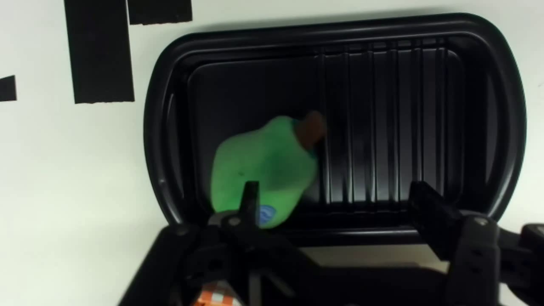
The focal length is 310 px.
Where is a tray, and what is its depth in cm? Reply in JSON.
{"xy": [264, 87], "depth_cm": 23.8}
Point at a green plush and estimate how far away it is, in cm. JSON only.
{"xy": [264, 165], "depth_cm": 20.3}
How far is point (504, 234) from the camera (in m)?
0.118
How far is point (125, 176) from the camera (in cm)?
26.1
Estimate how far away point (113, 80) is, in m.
0.251
